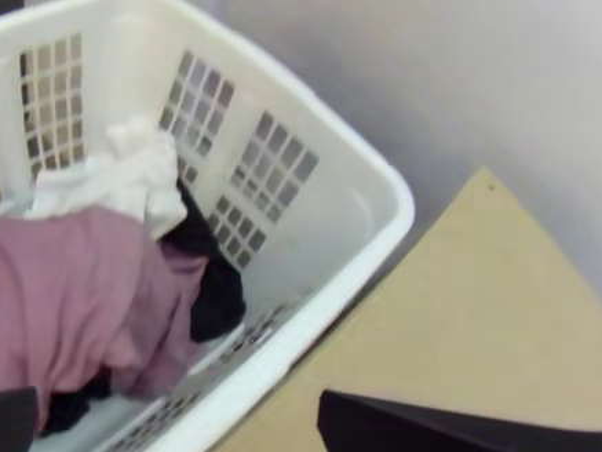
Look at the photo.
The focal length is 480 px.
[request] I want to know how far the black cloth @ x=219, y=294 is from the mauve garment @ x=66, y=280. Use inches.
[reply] 9.0 inches.
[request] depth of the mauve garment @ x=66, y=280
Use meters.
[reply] 0.321 meters.
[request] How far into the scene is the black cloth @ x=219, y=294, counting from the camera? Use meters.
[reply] 0.532 meters.
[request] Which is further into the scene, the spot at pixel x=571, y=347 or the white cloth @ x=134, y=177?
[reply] The white cloth @ x=134, y=177.
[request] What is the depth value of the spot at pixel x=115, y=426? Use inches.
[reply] 16.3 inches.
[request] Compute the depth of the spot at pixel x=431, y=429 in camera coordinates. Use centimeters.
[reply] 7.0 centimeters.
